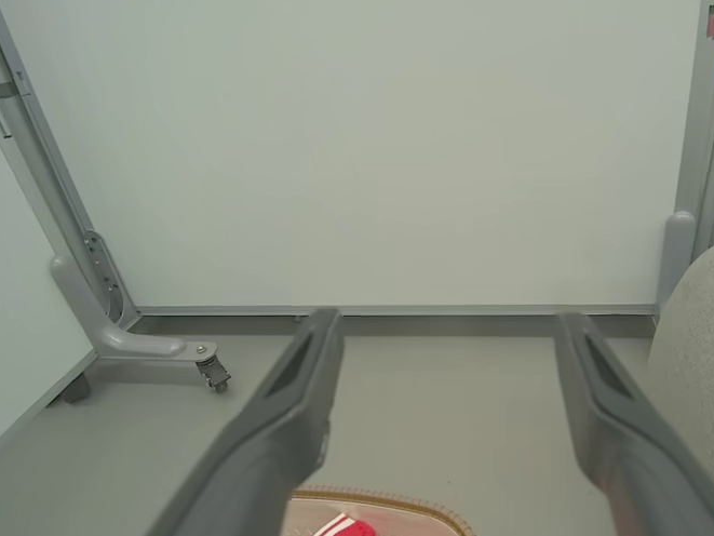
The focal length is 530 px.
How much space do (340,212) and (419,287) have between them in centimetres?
17.7

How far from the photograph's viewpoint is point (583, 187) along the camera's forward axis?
0.718 meters

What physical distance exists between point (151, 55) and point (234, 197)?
8.96 inches

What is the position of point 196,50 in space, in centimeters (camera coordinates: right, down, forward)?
(-22.1, -30.3, 77.8)

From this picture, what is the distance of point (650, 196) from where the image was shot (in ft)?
2.281

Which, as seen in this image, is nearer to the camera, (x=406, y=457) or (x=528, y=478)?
(x=528, y=478)

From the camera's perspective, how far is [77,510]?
75.6 centimetres

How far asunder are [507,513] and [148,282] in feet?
2.432

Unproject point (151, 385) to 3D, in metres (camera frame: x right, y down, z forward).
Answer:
(-0.354, 0.206, 0.971)

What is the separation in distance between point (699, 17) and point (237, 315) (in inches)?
33.28

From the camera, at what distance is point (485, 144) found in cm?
72.8

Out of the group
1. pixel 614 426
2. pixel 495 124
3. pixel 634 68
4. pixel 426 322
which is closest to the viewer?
pixel 614 426

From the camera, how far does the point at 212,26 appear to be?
755mm

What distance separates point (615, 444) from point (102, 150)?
3.161ft

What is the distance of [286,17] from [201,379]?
58.0cm

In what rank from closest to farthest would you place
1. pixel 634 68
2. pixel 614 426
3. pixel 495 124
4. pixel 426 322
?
1. pixel 614 426
2. pixel 634 68
3. pixel 495 124
4. pixel 426 322

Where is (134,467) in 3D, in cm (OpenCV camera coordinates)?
(-32.0, 29.0, 80.4)

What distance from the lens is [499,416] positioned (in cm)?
73.9

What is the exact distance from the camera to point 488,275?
2.704 feet

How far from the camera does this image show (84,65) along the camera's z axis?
836mm

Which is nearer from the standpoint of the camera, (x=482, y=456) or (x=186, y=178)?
(x=482, y=456)

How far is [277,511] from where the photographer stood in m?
0.077

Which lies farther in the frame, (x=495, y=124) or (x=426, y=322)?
(x=426, y=322)
